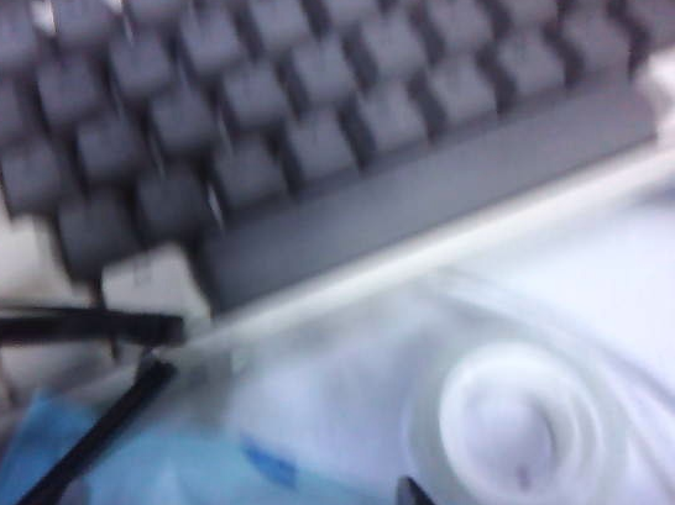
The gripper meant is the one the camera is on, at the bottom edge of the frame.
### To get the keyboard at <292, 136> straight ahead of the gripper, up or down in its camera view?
Up.

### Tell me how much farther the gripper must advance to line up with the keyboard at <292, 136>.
3 in.

